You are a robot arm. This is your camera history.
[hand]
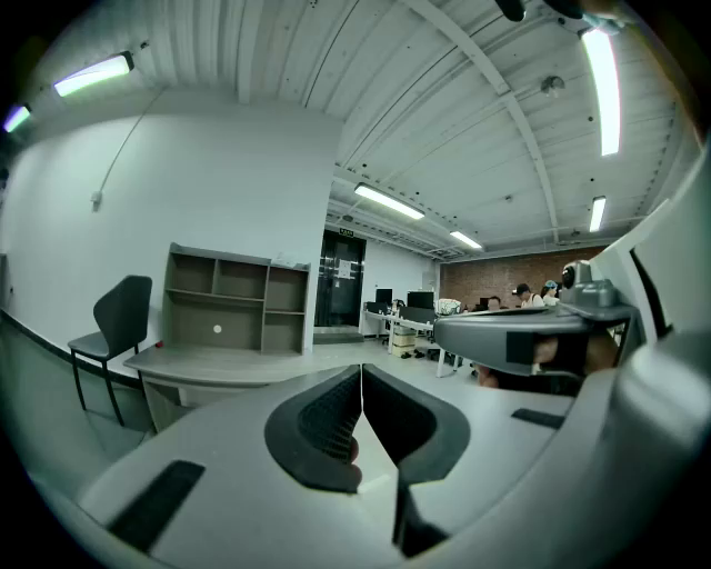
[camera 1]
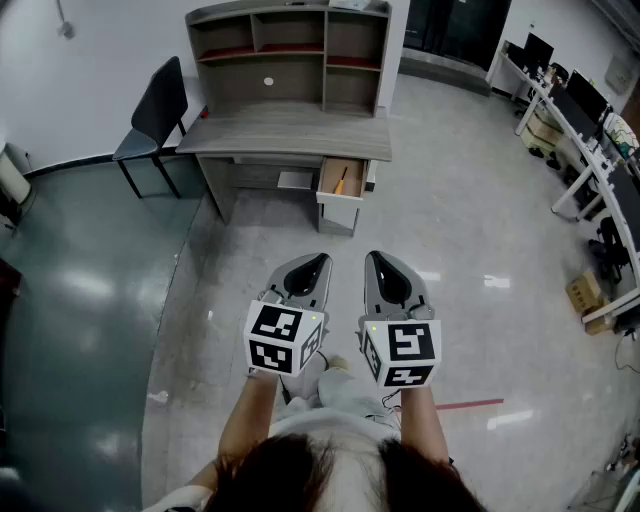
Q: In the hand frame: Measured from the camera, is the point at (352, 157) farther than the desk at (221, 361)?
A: Yes.
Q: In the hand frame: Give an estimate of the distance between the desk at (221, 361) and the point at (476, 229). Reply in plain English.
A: Close to 15.7ft.
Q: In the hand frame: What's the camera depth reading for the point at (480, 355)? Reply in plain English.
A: 0.3ft.
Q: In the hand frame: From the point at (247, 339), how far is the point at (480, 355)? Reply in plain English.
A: About 4.1ft, straight-line.
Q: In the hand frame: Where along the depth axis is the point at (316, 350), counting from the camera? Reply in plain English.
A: Close to 10.0ft.
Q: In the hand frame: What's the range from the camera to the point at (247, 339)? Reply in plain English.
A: 3.2ft.
